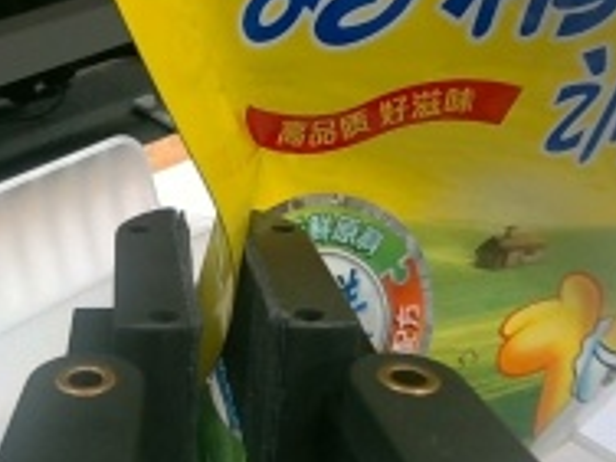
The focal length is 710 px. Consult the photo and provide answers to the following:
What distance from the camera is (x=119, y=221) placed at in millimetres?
278

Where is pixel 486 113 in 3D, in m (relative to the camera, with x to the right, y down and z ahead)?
(0.023, -0.016, 0.107)

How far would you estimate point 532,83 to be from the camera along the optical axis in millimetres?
105

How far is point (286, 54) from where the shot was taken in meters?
0.09

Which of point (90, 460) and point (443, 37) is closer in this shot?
point (90, 460)

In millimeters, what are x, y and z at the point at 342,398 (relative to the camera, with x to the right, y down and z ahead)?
(3, 18, 79)

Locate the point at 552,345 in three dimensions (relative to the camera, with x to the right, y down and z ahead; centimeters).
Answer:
(4.1, 2.0, 13.2)

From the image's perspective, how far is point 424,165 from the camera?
0.11 m

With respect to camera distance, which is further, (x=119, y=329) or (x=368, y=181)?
(x=368, y=181)

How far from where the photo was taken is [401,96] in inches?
4.03

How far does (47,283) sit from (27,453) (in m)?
0.22

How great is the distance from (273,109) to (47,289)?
0.20 metres

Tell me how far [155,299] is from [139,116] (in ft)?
6.43

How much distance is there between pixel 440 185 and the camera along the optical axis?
0.11 m

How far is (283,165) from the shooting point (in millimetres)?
101

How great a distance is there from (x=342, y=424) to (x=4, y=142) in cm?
195.8

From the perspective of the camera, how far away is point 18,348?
227mm

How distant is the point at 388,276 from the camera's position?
0.11m

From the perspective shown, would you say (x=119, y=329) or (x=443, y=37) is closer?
(x=119, y=329)

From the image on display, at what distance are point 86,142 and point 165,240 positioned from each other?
1.85 meters
